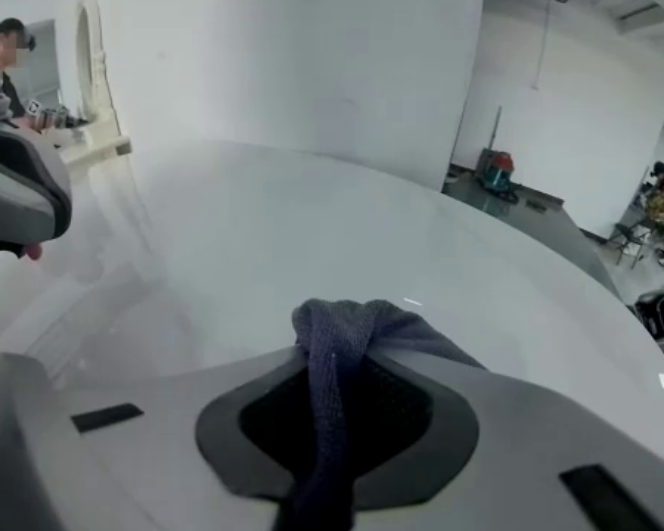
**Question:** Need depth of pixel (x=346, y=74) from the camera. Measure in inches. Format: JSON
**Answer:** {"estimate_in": 11}

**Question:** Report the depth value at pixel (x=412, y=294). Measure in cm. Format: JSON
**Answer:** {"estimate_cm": 17}

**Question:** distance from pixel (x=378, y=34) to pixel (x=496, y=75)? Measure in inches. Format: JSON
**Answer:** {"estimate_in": 115}

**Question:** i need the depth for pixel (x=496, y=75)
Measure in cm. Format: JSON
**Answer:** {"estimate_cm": 161}

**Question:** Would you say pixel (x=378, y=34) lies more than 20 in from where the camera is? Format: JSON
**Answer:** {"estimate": false}

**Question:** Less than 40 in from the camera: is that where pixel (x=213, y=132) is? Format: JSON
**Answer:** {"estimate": true}

